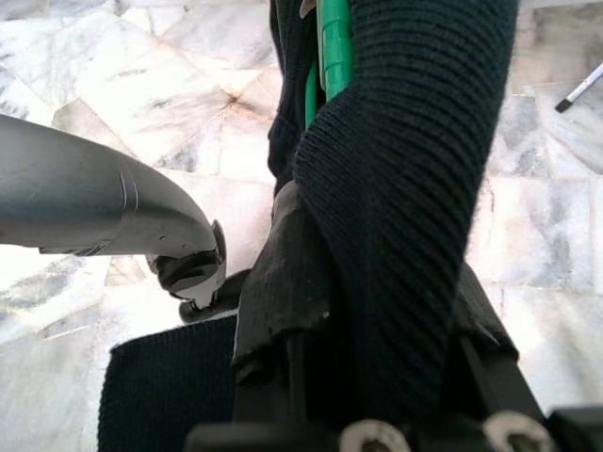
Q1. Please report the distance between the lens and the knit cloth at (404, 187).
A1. about 80 millimeters

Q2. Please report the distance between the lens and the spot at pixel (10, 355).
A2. about 815 millimeters

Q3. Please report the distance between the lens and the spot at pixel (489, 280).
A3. about 785 millimeters

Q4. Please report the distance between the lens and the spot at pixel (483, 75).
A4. about 81 millimeters

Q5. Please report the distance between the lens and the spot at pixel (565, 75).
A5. about 1004 millimeters

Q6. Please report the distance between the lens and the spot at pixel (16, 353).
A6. about 815 millimeters

